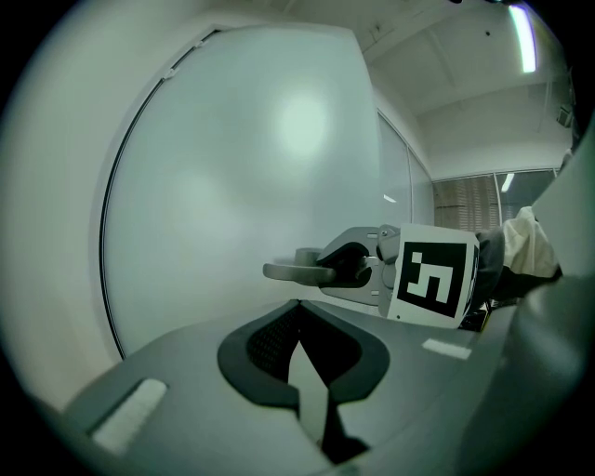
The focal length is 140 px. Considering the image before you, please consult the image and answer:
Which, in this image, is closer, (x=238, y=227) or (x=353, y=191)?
(x=238, y=227)

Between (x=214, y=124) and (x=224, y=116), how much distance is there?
56 millimetres

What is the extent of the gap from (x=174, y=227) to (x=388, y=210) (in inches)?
49.23

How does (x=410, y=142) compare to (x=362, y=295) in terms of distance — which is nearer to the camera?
(x=362, y=295)

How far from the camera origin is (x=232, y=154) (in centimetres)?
45.6

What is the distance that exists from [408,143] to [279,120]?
5.380 ft

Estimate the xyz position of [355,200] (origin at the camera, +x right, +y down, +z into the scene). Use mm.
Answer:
(330, -206, 758)

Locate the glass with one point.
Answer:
(242, 167)

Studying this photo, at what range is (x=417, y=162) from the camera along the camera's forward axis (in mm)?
1366

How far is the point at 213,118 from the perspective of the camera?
0.402 meters

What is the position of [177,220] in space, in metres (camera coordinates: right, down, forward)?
(-0.405, -0.051, 0.383)

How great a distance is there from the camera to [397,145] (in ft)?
3.520

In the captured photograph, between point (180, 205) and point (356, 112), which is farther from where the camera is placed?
point (356, 112)

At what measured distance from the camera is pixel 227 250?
0.468m

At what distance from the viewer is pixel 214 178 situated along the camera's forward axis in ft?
1.423

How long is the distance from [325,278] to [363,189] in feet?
2.587

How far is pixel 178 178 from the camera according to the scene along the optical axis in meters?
0.375

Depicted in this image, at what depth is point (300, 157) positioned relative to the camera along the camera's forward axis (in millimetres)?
587
